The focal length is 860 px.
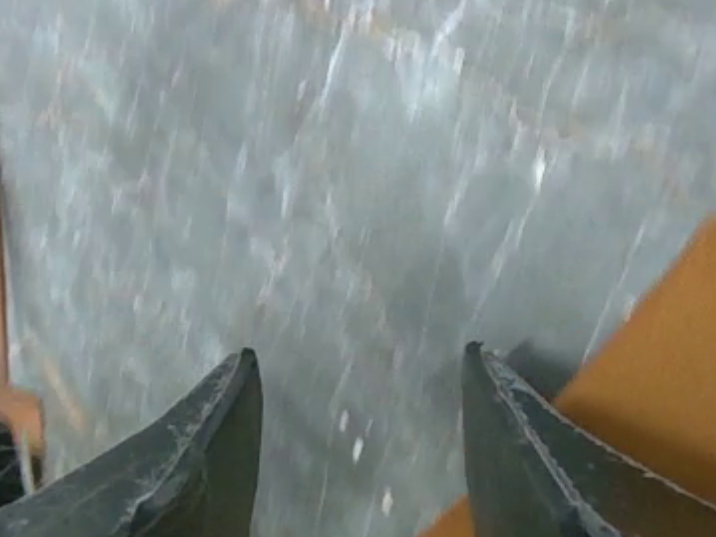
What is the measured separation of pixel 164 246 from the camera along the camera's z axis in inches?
10.36

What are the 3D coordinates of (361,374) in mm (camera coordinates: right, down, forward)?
(1, 22, 182)

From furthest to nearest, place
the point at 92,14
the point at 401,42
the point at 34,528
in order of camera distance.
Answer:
the point at 92,14 > the point at 401,42 > the point at 34,528

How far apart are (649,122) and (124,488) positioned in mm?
91

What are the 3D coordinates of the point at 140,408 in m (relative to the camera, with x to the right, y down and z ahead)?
(-0.068, 0.044, 0.272)

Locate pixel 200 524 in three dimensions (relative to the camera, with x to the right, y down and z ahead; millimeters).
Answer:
(-17, 28, 96)

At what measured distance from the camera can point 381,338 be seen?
177 millimetres

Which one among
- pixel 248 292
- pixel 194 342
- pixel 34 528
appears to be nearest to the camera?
pixel 34 528

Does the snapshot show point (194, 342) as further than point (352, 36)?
Yes

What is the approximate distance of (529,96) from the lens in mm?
149

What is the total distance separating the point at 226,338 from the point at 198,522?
0.137 m

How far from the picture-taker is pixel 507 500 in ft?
0.346

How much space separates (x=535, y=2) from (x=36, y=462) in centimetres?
28.3

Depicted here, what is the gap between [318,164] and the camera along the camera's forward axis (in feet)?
0.655

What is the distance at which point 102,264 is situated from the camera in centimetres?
30.2

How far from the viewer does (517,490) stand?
9.7 centimetres

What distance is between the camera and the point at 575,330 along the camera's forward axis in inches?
5.44

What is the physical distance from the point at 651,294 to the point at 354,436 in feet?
0.269

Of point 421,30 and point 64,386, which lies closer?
point 421,30

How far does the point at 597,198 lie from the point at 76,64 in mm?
256

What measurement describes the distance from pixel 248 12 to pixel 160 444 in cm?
15.7

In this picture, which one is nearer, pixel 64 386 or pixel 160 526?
pixel 160 526

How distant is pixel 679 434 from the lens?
11.5 centimetres
